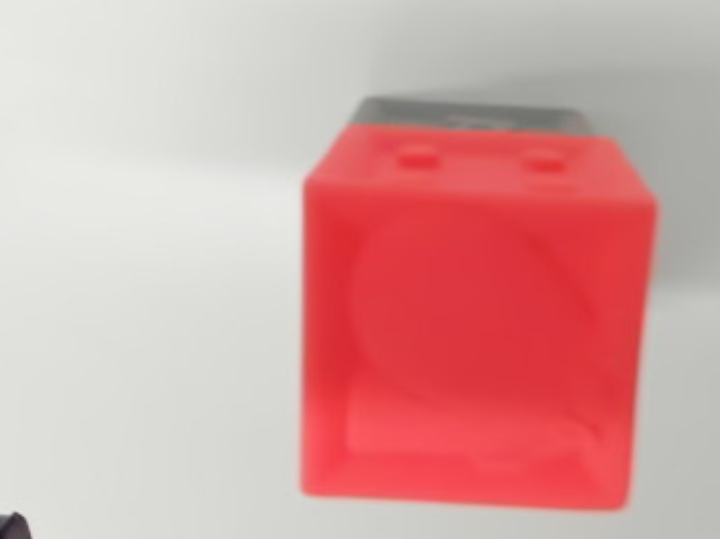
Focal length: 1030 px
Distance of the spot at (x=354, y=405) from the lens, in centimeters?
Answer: Approximately 16.7 cm.
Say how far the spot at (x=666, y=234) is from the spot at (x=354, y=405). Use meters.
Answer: Approximately 0.125 m.
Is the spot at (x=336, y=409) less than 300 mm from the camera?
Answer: Yes.
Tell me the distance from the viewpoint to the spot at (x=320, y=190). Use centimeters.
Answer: Approximately 15.7 cm.
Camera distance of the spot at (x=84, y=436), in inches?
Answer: Approximately 11.5 in.
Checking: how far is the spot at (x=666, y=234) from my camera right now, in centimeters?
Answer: Approximately 25.9 cm.
